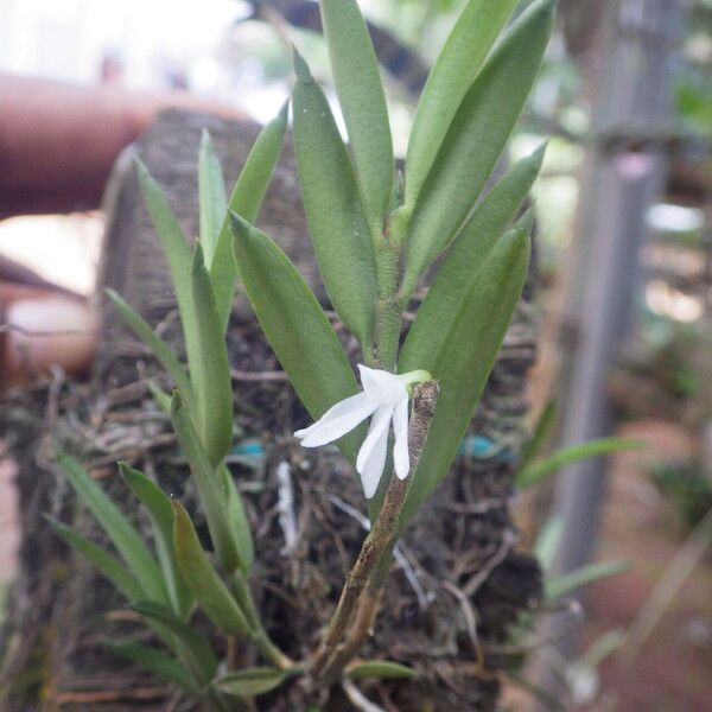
Prompt: Along whichever side is longest, how long is the brown stem seen at (373, 554)?
1) 0.046 meters
2) 0.022 meters
Response: 1

Prompt: Determine the length of the orchid petal seen at (374, 451).
1) 0.012 meters
2) 0.024 meters
Response: 1

Prompt: Looking at the picture, what's the actual width of the brown stem seen at (373, 554)?
Response: 0.003 meters

Prompt: the orchid petal seen at (374, 451), width
Response: 0.003 meters

Prompt: Using depth, how far is the orchid petal seen at (374, 451) from the brown stem seen at (373, 554)?
Response: 0.019 meters

